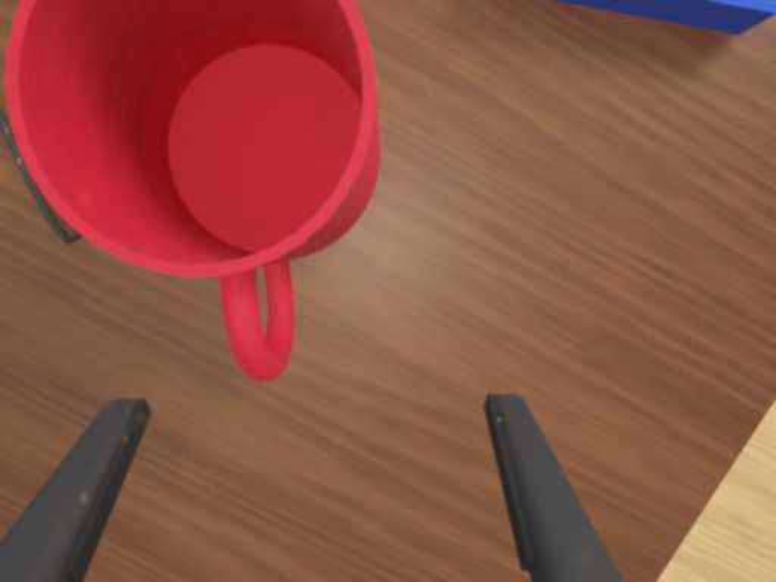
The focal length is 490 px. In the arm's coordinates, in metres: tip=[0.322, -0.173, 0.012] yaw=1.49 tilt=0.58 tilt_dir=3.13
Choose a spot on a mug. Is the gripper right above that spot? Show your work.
Mug: pixel (202, 138)
Going straight down, the gripper lands at: (352, 323)
Error right in the picture: about -0.058 m
Error up in the picture: about 0.075 m
Picture right, in the arm's axes = (cos(yaw), sin(yaw)) = (cos(1.49), sin(1.49)) = (0.081, 0.997)
Picture up, in the arm's axes = (-sin(yaw), cos(yaw)) = (-0.997, 0.081)
Move = error right * picture right + error up * picture up = -0.058 * (0.081, 0.997) + 0.075 * (-0.997, 0.081) = (-0.079, -0.052) m
Target = tip + move = (0.322, -0.173) + (-0.079, -0.052) = (0.243, -0.225) m
Distance to move = sqrt((-0.079)^2 + (-0.052)^2) = 0.095 m
Lined up (within 0.02 m)? 0.095 >= 0.02, so no
